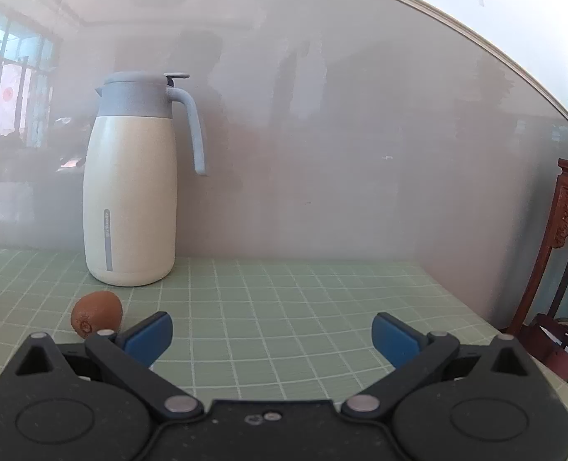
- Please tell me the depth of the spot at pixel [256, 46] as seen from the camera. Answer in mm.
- 414 millimetres
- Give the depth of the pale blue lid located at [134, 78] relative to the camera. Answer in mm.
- 288 millimetres
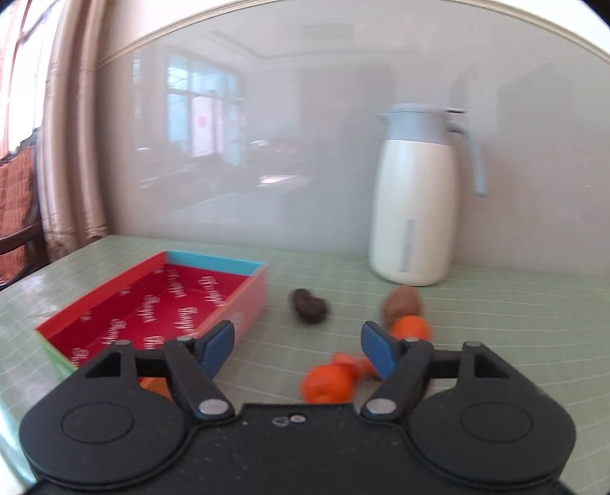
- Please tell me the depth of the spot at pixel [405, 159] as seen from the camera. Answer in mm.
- 346 millimetres
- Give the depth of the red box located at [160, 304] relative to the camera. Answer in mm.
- 346 millimetres
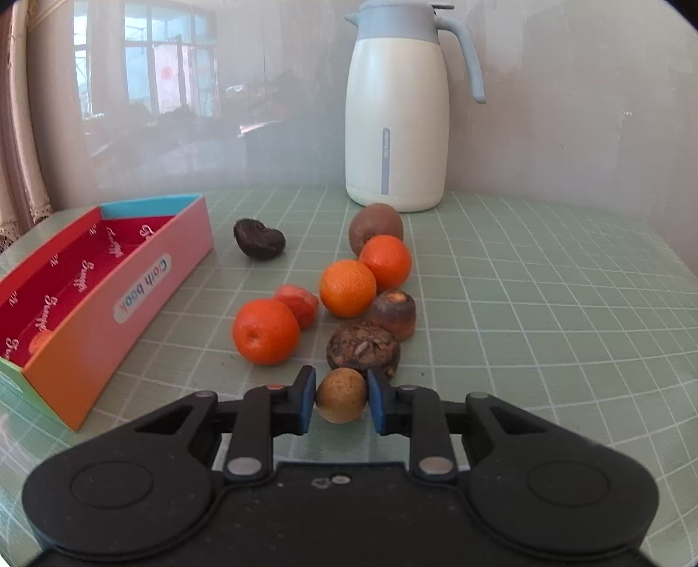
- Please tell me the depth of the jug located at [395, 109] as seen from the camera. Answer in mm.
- 300 millimetres
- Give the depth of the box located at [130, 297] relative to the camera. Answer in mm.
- 193 millimetres
